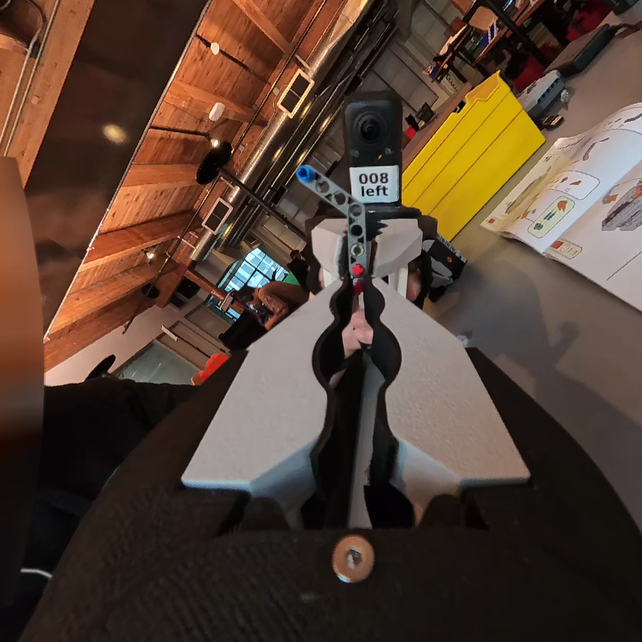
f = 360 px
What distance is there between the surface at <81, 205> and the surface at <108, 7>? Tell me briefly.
My estimate is 147.4 centimeters.
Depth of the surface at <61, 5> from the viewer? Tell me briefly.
It's about 253.8 centimeters away.
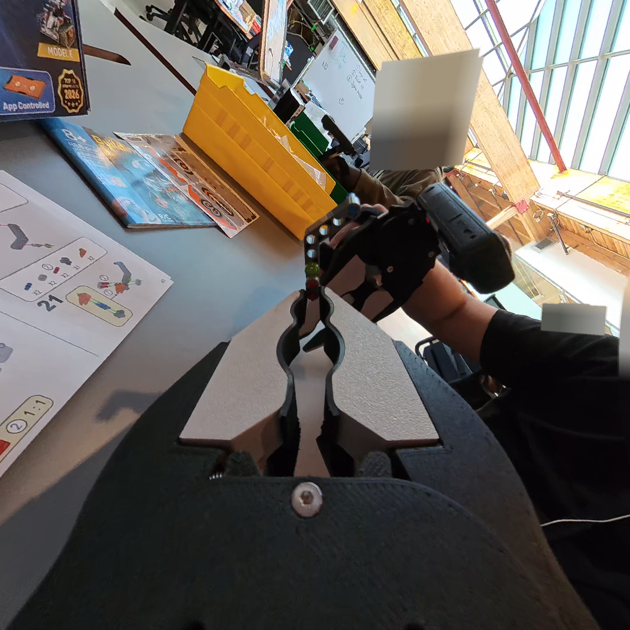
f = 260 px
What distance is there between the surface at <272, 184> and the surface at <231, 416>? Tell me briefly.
My estimate is 48.1 centimeters.
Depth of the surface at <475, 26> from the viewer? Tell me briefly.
It's about 466.5 centimeters away.
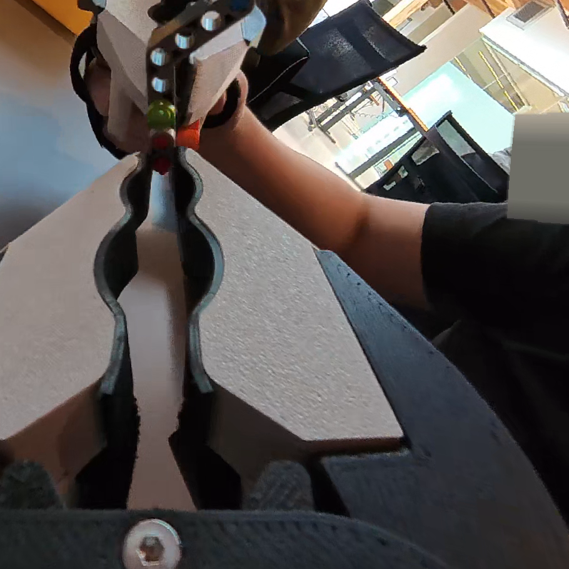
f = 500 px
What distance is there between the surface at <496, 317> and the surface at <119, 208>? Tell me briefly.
My estimate is 40.4 centimeters.
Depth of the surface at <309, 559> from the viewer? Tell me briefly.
It's about 5.7 centimeters away.
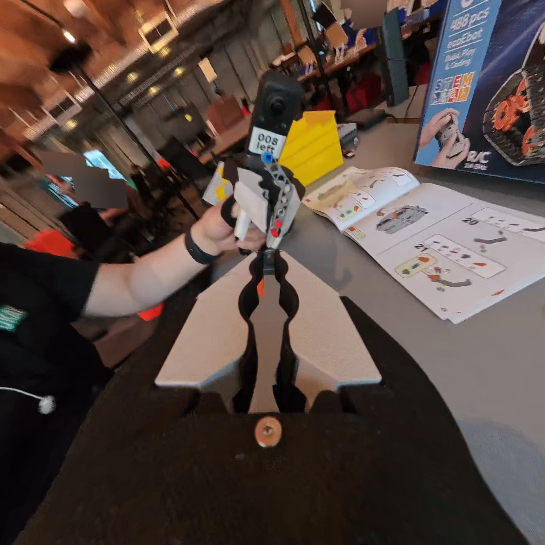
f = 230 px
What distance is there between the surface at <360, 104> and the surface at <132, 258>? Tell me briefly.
My estimate is 358.1 centimeters.
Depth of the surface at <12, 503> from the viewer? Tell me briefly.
It's about 22.3 centimeters away.
